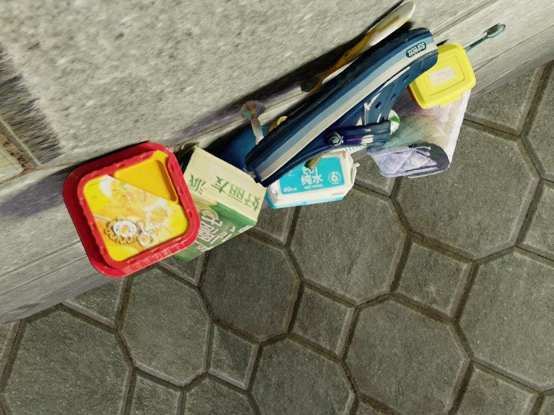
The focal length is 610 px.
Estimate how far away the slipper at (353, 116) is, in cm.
65.9
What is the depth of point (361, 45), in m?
0.622
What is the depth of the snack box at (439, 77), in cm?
90.3
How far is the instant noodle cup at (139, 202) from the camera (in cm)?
64.3
